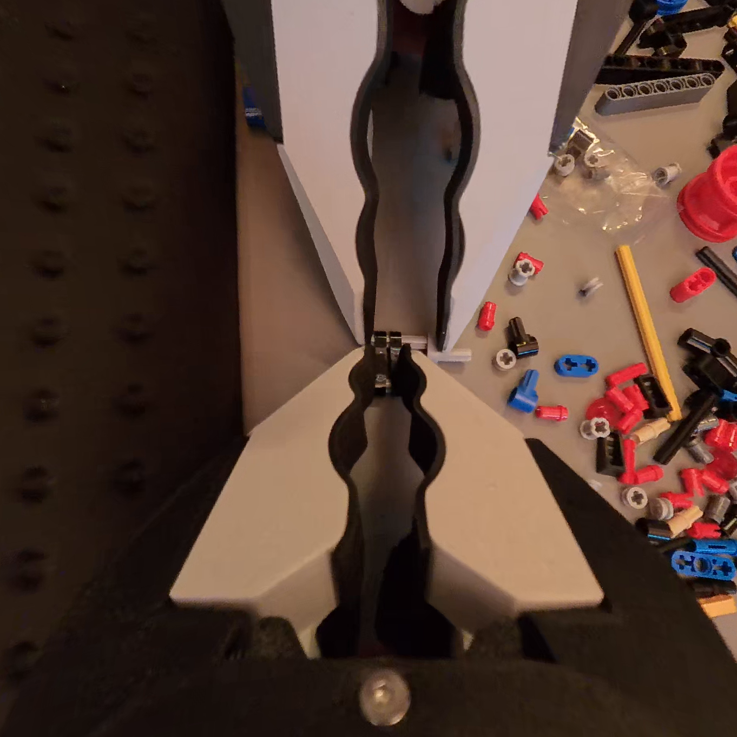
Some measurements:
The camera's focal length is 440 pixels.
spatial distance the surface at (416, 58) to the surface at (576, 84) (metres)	0.114
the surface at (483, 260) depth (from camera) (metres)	0.128
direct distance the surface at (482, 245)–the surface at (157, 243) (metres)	0.100
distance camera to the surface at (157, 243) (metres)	0.143
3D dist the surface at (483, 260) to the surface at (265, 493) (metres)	0.089
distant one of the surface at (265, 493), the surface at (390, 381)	surface at (390, 381)
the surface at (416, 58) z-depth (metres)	0.194
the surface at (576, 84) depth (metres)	0.105
